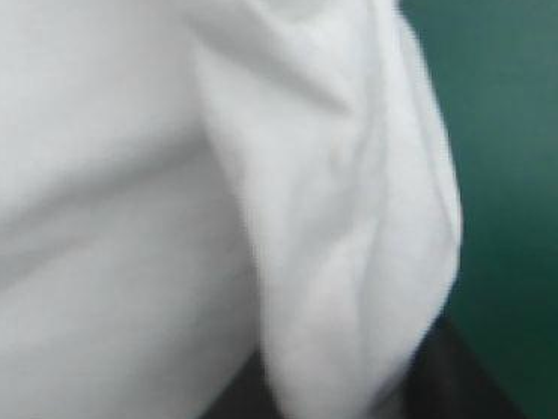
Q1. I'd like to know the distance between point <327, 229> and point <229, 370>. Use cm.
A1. 3.0 centimeters

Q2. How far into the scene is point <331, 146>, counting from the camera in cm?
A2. 10.5 centimeters

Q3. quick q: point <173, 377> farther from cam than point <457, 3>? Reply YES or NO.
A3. YES

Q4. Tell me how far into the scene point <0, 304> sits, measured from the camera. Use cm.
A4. 12.1 centimeters

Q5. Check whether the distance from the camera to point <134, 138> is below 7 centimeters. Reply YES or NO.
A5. NO

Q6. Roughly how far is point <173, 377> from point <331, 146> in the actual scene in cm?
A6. 4.5 centimeters

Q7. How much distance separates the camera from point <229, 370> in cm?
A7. 12.0 centimeters

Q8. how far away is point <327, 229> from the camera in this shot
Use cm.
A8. 10.5 centimeters

